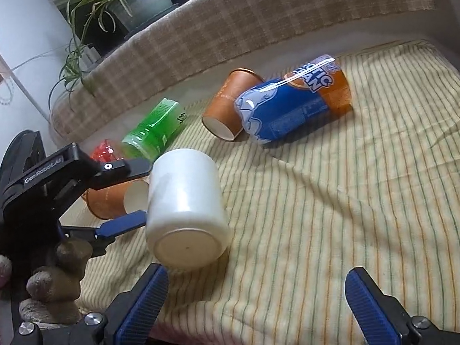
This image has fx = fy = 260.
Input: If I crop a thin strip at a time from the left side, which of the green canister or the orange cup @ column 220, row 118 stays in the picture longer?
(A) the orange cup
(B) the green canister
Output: A
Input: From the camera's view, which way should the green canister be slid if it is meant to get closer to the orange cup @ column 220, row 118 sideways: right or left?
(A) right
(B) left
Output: A
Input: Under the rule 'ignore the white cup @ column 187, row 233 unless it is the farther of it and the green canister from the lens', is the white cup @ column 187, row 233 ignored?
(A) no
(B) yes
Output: B
